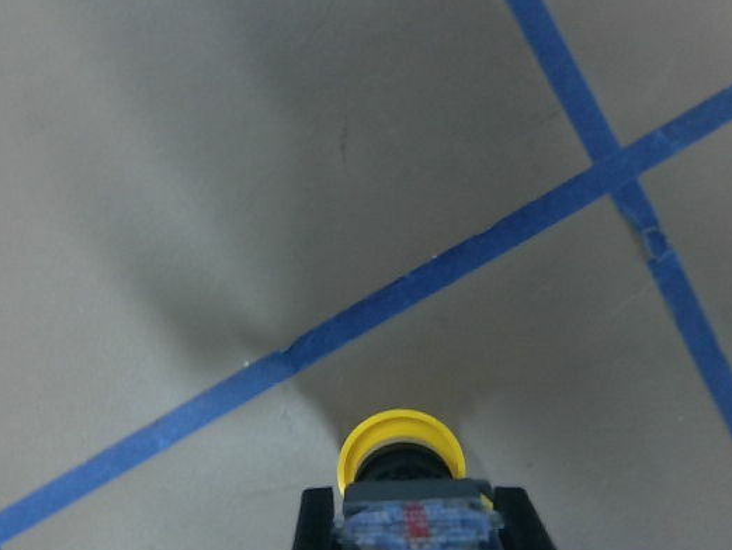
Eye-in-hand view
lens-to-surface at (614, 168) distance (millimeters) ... 208
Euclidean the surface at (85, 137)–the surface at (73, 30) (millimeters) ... 32
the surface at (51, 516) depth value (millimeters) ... 213
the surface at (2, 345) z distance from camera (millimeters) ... 207
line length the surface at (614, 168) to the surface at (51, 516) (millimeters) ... 216
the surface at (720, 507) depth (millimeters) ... 222
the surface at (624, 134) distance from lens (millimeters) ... 208
